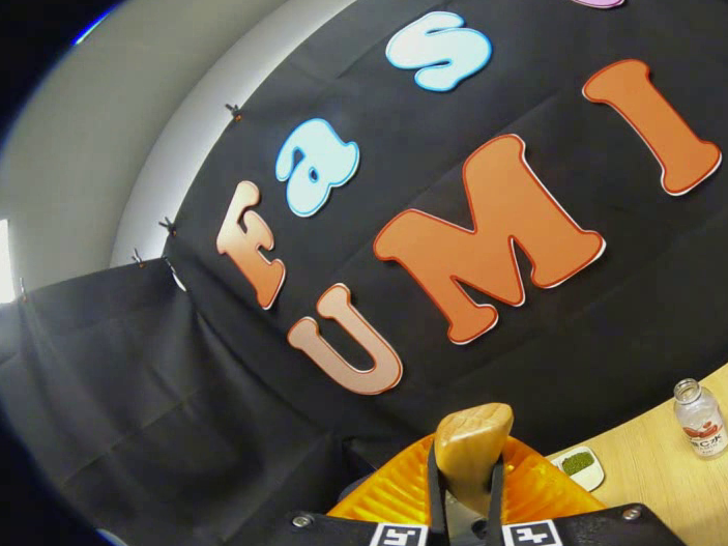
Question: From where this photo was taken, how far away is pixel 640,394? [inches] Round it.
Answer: 18 inches

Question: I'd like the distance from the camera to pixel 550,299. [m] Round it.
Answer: 0.52 meters

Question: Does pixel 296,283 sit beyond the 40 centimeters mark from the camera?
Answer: yes

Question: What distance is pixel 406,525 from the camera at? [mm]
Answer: 64 millimeters

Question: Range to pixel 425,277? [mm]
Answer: 626 millimeters

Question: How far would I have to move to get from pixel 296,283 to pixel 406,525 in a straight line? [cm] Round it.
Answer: 78 centimeters

